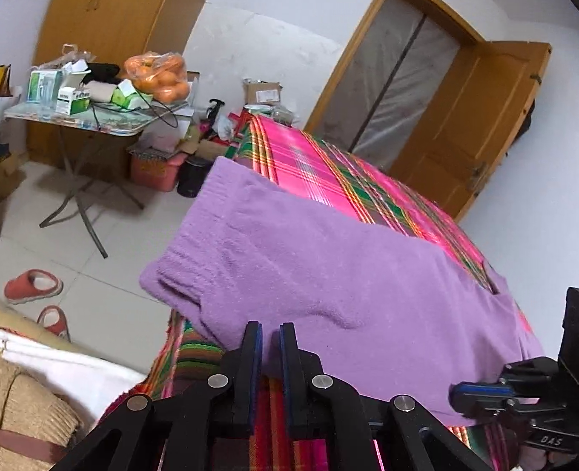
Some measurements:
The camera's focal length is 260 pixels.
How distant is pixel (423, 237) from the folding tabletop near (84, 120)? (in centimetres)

Close to 86.5cm.

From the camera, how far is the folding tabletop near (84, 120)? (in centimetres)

51.0cm, roughly.

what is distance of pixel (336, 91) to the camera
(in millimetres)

Maybe 1763mm.

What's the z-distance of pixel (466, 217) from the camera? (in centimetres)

Estimated at 137.2cm.

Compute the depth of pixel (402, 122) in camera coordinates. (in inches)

Roughly 75.1in.

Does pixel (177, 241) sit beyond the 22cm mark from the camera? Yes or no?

No

